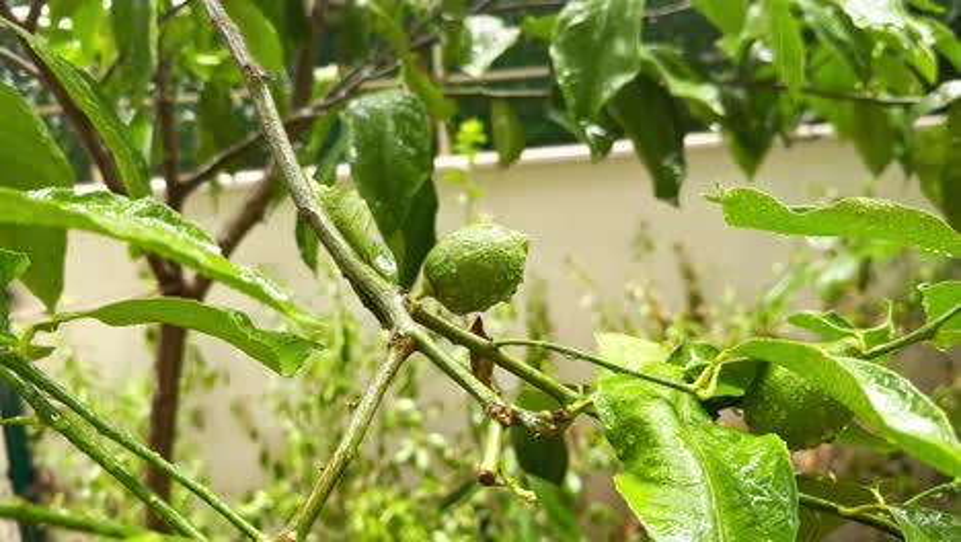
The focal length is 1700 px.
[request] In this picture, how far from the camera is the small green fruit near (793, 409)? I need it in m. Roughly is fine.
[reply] From the lens, the small green fruit near (793, 409) is about 0.62 m away.
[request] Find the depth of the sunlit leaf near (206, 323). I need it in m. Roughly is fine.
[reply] Along the camera's viewing axis, the sunlit leaf near (206, 323) is 0.57 m out.
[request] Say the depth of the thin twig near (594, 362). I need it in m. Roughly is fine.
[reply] The camera sees the thin twig near (594, 362) at a depth of 0.60 m.
